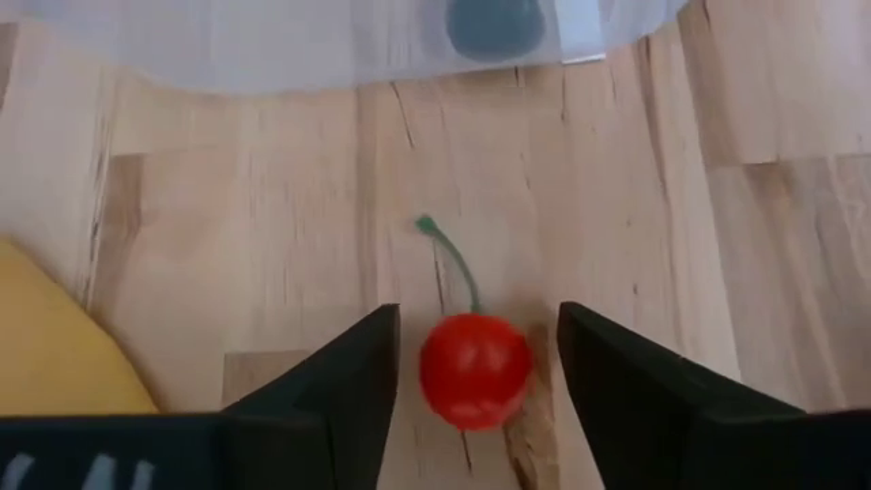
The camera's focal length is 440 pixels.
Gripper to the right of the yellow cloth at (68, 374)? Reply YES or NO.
YES.
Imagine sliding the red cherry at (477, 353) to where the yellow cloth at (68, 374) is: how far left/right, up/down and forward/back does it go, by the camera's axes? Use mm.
left: 110 / down: 11 / forward: 20
